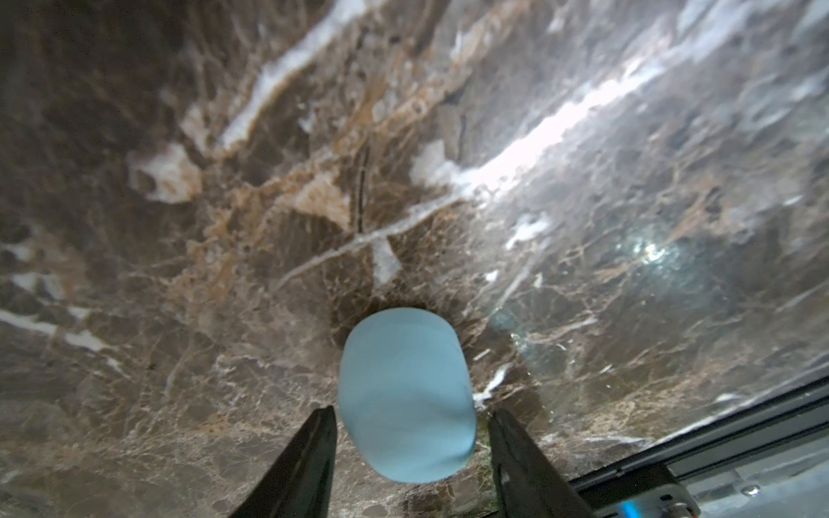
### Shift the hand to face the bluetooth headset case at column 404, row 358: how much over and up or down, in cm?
0.2 to the left, 3.0 up

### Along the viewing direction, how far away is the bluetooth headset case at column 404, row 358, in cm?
7.9

